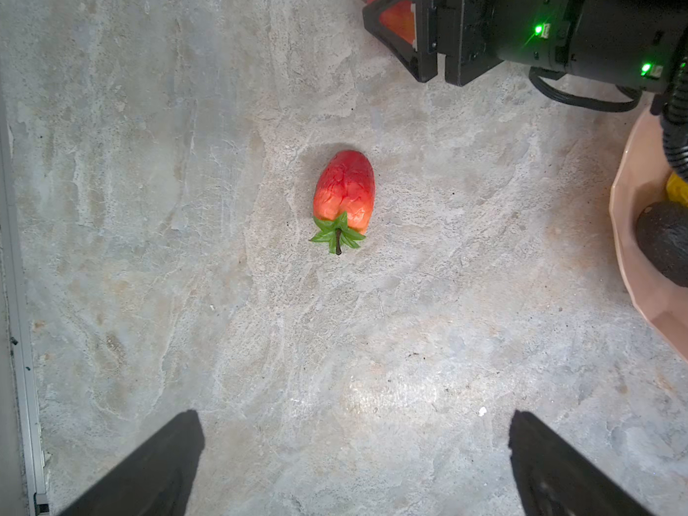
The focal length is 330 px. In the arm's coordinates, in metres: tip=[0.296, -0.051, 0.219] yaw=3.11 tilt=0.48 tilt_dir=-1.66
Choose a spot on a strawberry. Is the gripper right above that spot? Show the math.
Strawberry: pixel (343, 201)
Where the gripper would land: (348, 295)
Error right in the picture ≈ -0.004 m
Error up in the picture ≈ 0.076 m
Picture right, in the arm's axes = (cos(yaw), sin(yaw)) = (cos(3.11), sin(3.11)) = (-1.000, 0.032)
Picture up, in the arm's axes = (-sin(yaw), cos(yaw)) = (-0.032, -1.000)
Move = error right · picture right + error up · picture up = -0.004 · (-1.000, 0.032) + 0.076 · (-0.032, -1.000) = (0.002, -0.076) m
Target = tip + move = (0.296, -0.051) + (0.002, -0.076) = (0.298, -0.127) m
Distance to move = √(0.002² + (-0.076)²) = 0.076 m
Lined up (within 0.02 m)? 0.076 ≥ 0.02, so no
